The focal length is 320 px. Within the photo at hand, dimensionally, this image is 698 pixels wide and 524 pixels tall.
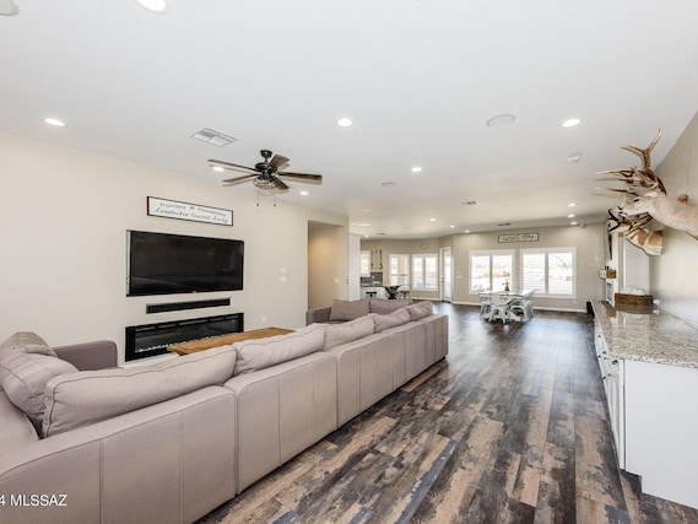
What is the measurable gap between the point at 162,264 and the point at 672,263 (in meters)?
6.00

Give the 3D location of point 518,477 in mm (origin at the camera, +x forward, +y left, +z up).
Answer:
(2069, -1108, -1411)

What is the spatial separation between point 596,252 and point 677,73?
894cm

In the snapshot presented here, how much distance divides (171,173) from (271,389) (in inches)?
153

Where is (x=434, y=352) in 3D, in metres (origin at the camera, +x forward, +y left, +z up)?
(4.36, -1.18, -1.25)

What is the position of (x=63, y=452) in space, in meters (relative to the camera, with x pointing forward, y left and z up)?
(1.23, 1.09, -0.73)

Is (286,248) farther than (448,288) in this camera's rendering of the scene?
No

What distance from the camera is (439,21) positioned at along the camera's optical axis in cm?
175

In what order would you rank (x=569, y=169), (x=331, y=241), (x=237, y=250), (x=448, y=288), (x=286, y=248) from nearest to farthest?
(x=569, y=169)
(x=237, y=250)
(x=286, y=248)
(x=331, y=241)
(x=448, y=288)

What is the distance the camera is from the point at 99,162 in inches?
155

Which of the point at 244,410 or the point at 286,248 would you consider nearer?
the point at 244,410

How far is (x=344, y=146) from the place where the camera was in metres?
3.55

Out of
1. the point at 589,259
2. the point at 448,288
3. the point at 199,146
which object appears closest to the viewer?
the point at 199,146

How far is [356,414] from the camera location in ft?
9.21

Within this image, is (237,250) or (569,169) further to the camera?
(237,250)

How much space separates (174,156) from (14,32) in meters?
2.09

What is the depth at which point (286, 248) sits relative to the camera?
641cm

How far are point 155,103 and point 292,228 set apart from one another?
13.0ft

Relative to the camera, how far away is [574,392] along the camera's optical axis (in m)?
3.47

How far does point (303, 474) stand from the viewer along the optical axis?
82.9 inches

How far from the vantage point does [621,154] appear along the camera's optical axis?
370cm

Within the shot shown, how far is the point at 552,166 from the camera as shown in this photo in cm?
418

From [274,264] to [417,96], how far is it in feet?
14.3
